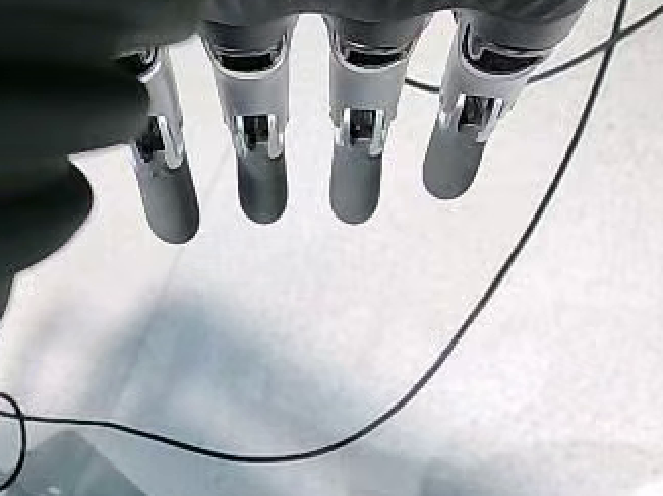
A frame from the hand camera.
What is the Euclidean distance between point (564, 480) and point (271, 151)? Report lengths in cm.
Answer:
Straight line: 43.0 cm.
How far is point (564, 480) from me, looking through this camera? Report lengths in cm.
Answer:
About 49.0 cm from the camera.
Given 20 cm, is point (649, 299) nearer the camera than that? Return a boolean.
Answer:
false
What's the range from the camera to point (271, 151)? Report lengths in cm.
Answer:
It's roughly 16.9 cm from the lens.
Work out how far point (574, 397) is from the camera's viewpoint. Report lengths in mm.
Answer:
About 508 mm from the camera.
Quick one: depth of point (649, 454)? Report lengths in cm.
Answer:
I'd say 47.4 cm.
